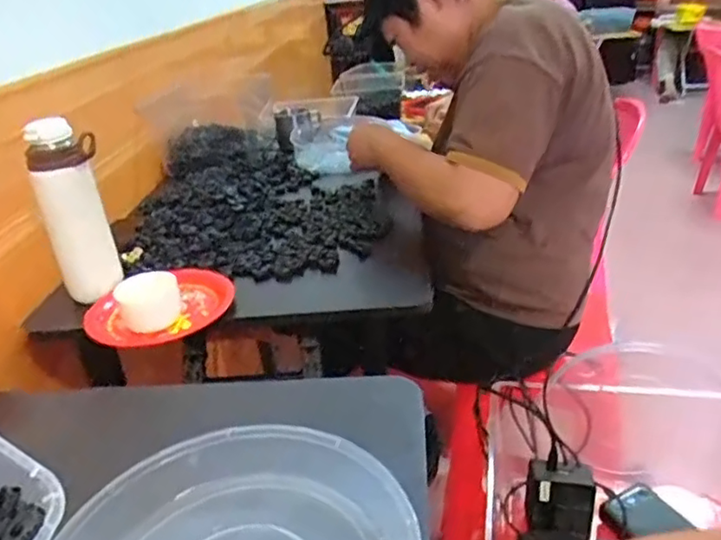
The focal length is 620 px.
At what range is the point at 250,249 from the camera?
869 millimetres

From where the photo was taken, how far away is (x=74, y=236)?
0.748 metres

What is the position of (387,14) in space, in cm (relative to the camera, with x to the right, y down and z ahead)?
(4.6, -43.2, 103.8)

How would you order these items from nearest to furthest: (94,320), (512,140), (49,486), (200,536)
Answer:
(49,486)
(200,536)
(94,320)
(512,140)

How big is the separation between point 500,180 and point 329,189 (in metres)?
0.374

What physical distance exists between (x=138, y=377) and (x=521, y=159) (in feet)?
2.546

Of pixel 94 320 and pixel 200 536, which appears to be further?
pixel 94 320

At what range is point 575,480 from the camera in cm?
72.5

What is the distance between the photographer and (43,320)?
0.774 m

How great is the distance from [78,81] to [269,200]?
357mm

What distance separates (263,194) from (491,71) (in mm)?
425

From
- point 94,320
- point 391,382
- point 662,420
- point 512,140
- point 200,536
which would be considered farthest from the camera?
point 512,140

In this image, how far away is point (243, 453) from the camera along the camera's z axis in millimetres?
469

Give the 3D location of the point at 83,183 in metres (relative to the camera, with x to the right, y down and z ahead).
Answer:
(-0.330, -0.104, 0.734)

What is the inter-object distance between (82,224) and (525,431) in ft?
2.018

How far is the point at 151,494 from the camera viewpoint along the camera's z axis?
44.5cm

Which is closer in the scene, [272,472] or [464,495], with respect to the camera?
[272,472]

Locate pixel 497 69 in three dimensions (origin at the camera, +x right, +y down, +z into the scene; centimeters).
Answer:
(19.6, -28.6, 87.8)

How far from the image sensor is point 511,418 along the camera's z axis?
0.830 meters

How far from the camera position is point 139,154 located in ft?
3.803

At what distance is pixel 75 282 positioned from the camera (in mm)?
775

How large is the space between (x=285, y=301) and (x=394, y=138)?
341 mm

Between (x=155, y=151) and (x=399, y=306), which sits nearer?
(x=399, y=306)
